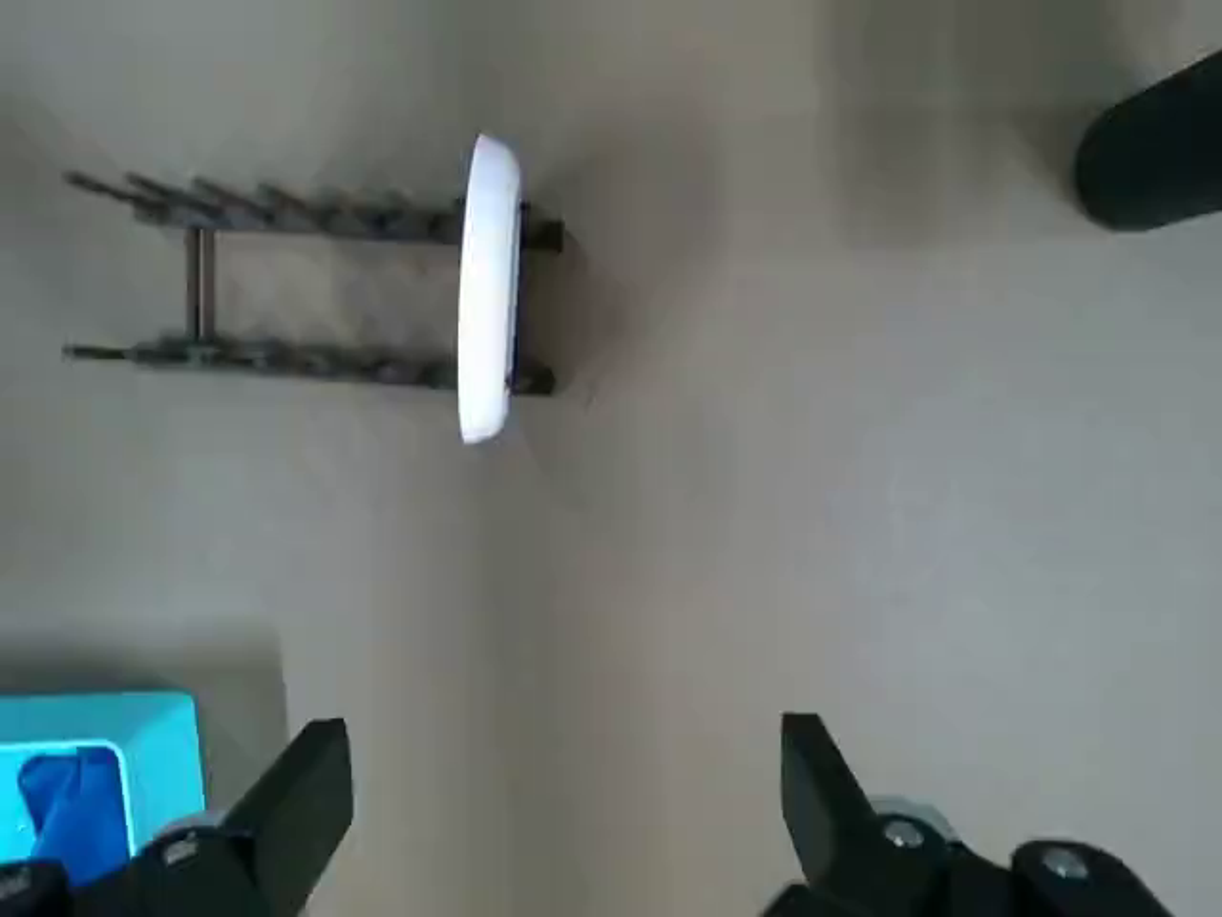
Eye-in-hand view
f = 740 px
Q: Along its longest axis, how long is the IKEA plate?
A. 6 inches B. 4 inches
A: A
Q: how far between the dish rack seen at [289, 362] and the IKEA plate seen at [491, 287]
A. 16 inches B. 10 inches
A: B
